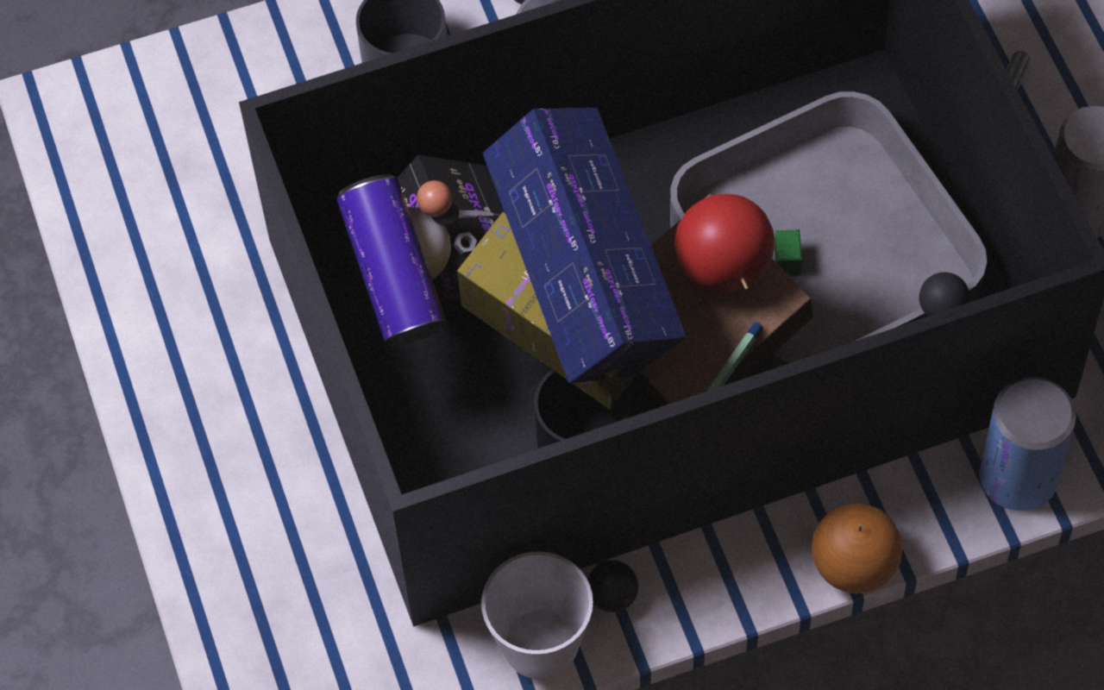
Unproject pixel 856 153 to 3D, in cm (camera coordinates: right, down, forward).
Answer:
(27.4, -17.1, 257.4)

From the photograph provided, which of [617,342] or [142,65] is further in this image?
[142,65]

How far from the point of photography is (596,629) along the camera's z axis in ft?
7.75

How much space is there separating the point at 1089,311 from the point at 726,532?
1.156 ft

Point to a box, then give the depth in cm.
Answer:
(583, 244), 223.4 cm

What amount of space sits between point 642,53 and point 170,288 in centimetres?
46.5

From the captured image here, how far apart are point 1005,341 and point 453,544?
0.47 m

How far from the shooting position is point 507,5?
2671 mm

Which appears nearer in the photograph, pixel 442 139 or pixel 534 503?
pixel 534 503

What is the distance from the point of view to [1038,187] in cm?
234.1

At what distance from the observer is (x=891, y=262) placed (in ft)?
8.26

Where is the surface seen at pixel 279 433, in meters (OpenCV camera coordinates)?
(-0.233, 0.076, 2.460)

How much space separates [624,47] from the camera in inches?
97.53

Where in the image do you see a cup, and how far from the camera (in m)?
[537, 612], 2.368 m

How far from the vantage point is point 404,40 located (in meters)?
2.65

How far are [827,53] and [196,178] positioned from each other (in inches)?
22.94

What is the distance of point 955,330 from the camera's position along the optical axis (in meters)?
2.26

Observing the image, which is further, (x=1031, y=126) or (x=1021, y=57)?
(x=1021, y=57)

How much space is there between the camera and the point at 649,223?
254.8 centimetres
